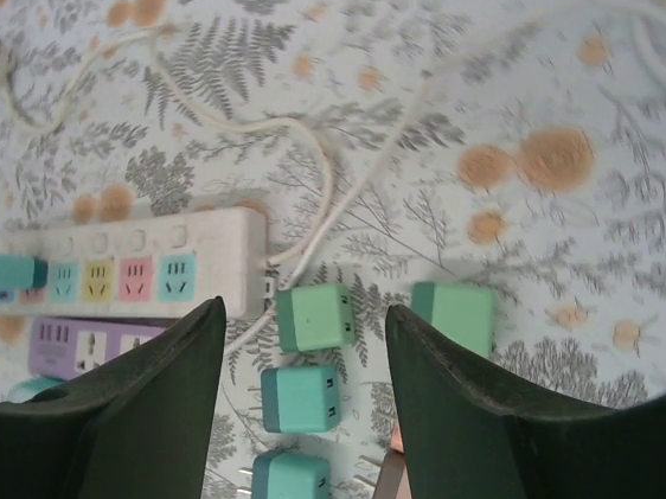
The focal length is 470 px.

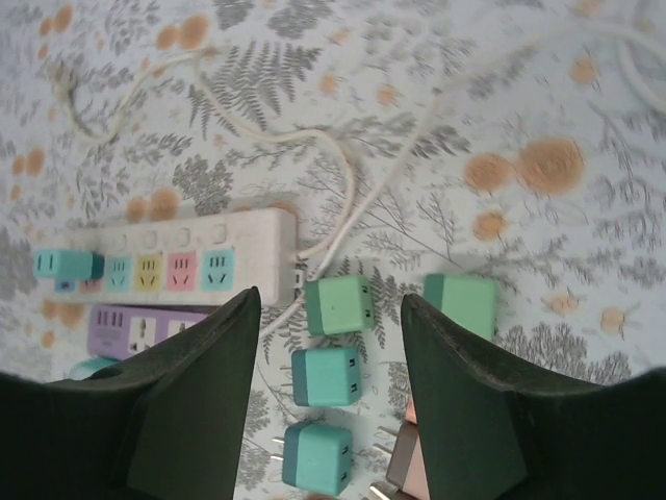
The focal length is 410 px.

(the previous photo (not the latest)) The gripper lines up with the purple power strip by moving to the left.
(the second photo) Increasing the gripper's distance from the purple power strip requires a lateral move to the right.
